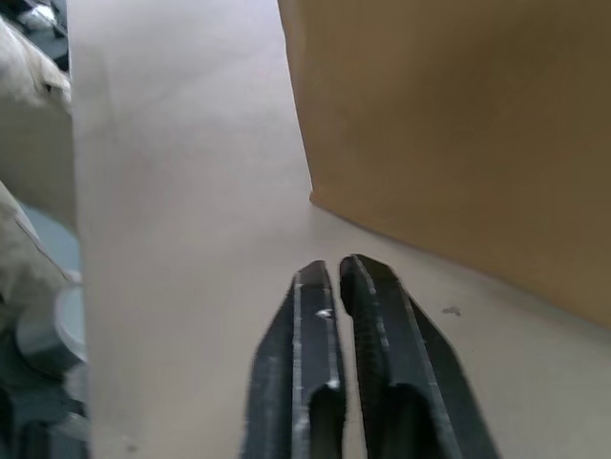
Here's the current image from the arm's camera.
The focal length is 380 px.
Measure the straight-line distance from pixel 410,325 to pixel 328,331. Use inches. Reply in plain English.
The real-world distance between pixel 410,325 and pixel 328,331 is approximately 0.6 inches.
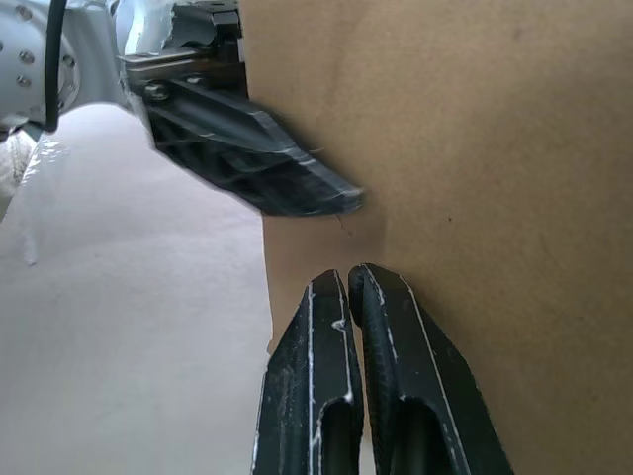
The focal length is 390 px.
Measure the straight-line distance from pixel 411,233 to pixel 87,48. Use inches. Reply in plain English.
The real-world distance between pixel 411,233 and pixel 87,48 is approximately 6.9 inches.
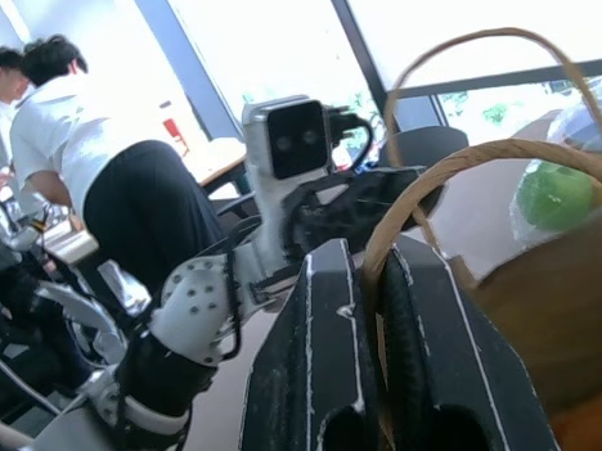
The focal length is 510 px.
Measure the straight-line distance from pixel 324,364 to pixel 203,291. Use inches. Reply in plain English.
The real-world distance between pixel 324,364 and pixel 203,291 is approximately 12.0 inches.
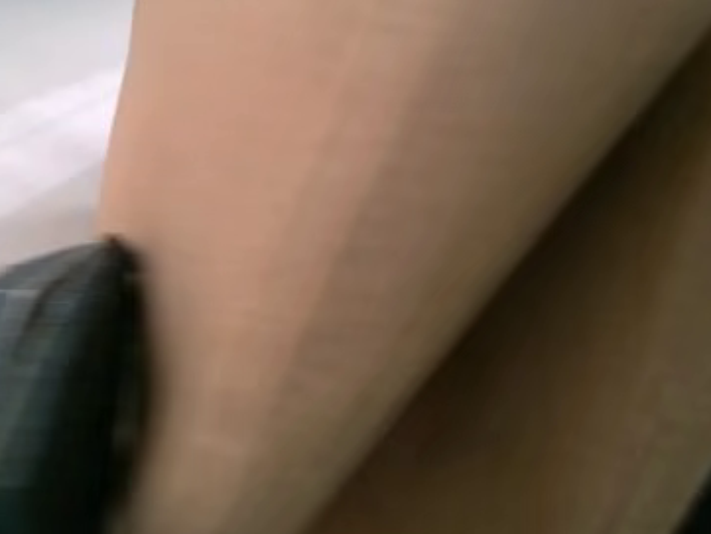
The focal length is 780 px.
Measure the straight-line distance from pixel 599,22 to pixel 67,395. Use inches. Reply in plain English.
The real-world distance between pixel 599,22 and pixel 67,395 is approximately 1.9 inches.
